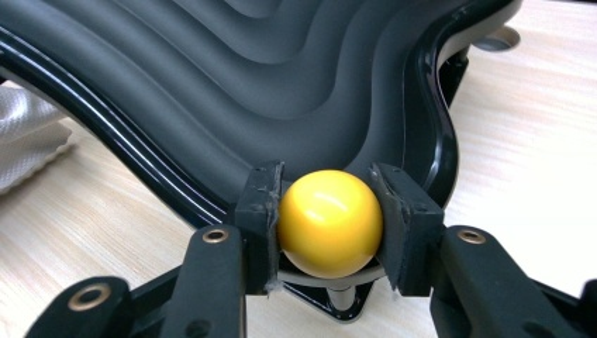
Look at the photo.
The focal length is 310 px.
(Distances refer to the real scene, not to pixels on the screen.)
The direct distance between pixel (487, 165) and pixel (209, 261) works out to 248 millimetres.
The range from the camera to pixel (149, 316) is 62 millimetres.
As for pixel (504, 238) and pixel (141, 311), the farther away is pixel (504, 238).
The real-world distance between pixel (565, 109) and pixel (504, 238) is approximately 142 millimetres.
